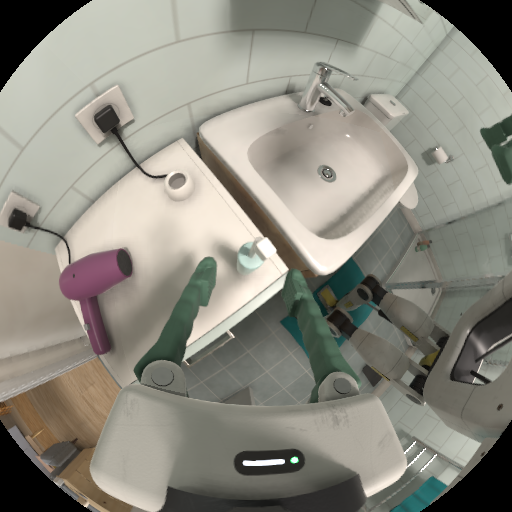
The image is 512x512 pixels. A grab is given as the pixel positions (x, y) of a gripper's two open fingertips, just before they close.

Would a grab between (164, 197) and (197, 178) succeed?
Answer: Yes

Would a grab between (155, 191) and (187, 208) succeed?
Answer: No

